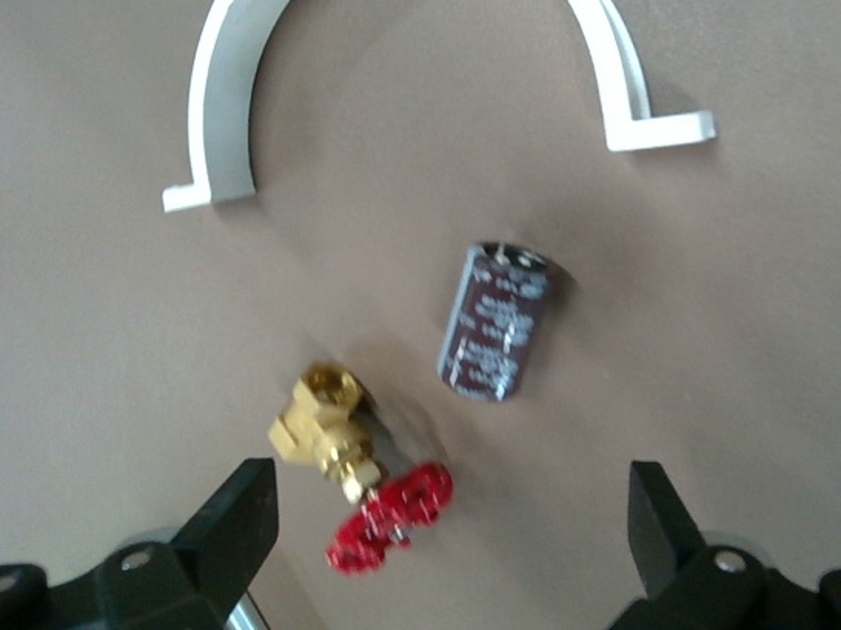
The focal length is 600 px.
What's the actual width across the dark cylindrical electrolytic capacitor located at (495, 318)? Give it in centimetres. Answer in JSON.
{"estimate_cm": 2.8}
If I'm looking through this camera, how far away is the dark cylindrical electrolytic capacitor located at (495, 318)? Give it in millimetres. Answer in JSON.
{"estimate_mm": 187}
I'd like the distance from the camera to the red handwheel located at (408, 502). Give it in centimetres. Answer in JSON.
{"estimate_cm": 20.7}
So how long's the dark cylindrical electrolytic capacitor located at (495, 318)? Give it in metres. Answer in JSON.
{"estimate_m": 0.052}
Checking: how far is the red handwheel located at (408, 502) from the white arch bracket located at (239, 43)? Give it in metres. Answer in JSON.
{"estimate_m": 0.175}
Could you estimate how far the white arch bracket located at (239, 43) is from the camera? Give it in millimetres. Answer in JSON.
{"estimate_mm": 215}
